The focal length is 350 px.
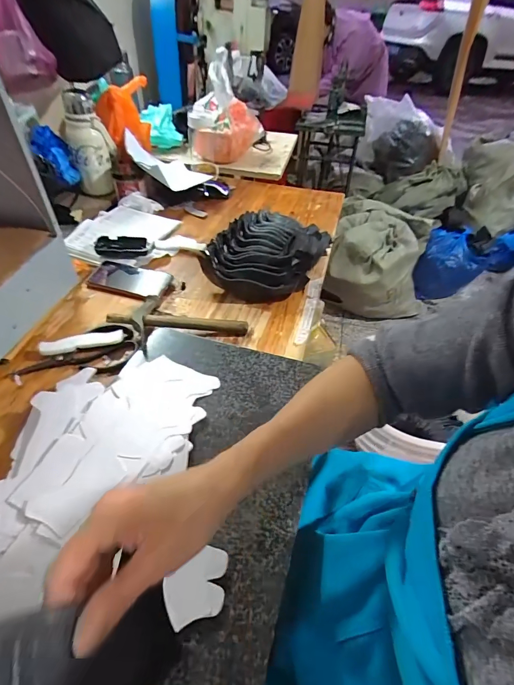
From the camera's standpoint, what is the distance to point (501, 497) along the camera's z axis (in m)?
0.195

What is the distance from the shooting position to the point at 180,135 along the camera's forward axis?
131.8cm

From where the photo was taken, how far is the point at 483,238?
6.569 ft

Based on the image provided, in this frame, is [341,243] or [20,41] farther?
[341,243]

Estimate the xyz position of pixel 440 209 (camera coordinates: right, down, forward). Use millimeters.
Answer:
(1207, -874, 2318)

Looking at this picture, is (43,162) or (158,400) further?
(43,162)

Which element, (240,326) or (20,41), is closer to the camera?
(240,326)

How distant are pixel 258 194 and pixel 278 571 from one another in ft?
3.469

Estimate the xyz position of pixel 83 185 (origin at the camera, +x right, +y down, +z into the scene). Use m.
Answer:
(-0.495, -0.450, 1.010)

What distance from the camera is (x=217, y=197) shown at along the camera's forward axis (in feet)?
3.600

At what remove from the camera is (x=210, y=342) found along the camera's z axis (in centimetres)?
58.2

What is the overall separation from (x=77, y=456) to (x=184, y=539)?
0.242 m

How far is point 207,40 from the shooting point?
1.686m

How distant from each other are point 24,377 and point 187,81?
2.162 metres

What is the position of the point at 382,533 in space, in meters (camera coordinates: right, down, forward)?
(0.134, 0.205, 0.378)

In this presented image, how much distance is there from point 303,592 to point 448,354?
32.6 centimetres

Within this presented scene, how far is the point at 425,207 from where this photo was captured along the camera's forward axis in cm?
226.7

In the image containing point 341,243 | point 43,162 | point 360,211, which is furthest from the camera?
point 360,211

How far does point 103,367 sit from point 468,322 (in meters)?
0.510

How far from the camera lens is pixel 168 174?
122.7cm

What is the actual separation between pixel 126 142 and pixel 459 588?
4.419 feet

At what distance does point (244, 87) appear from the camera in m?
1.808

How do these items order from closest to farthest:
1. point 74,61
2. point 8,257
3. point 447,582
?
point 447,582 < point 8,257 < point 74,61
